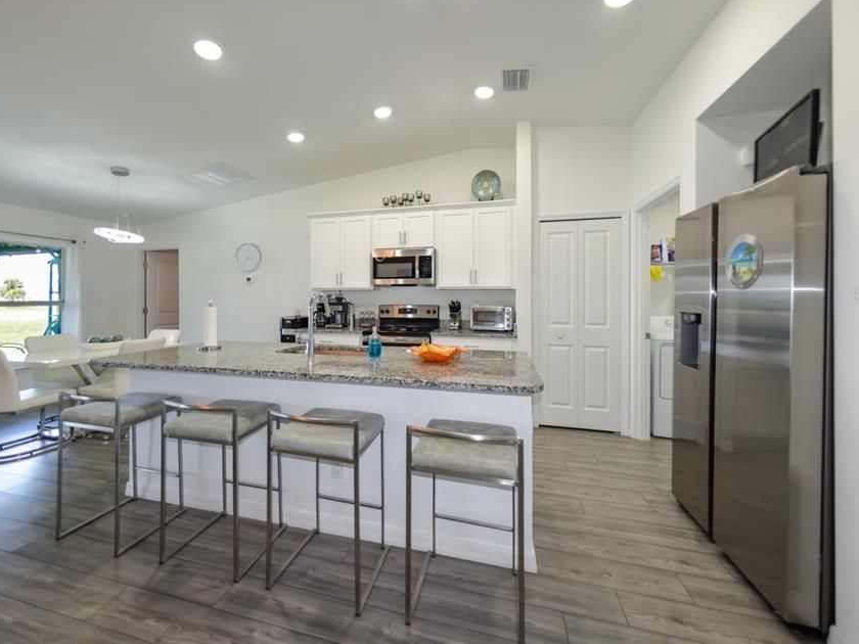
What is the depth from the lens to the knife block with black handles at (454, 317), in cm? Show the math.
Opposite edges: (455, 299), (455, 330)
Physical size across the line of sight ≈ 34.1 cm
Apparent size = 330 - 299 = 31 px
Focal length ≈ 370 px
Depth = focal length · physical size / apparent size = 370 · 34.1 / 31 = 407.0 cm
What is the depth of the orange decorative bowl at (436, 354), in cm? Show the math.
Opposite edges: (411, 350), (458, 356)
Physical size across the line of sight ≈ 26.4 cm
Apparent size = √((458 - 411)² + (356 - 350)²) = 47 px
Depth = focal length · physical size / apparent size = 370 · 26.4 / 47 = 207.8 cm
